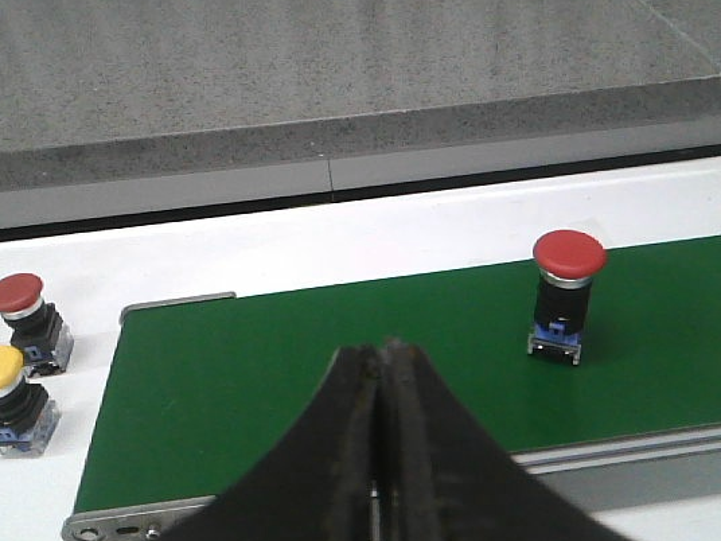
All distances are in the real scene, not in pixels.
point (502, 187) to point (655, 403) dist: 332mm
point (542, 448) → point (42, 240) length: 515mm
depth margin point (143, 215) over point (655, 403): 288mm
